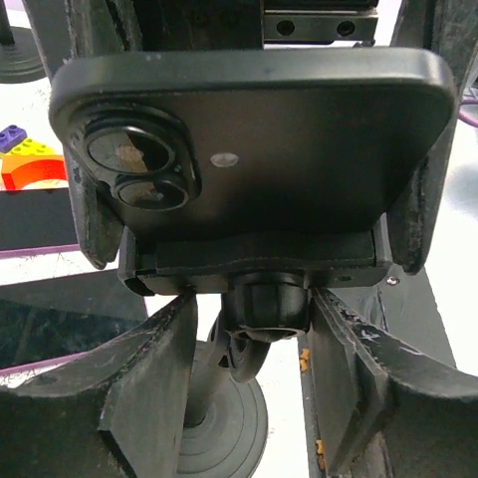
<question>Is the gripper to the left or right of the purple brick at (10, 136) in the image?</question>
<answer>right</answer>
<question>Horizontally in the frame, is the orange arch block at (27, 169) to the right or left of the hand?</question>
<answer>left</answer>
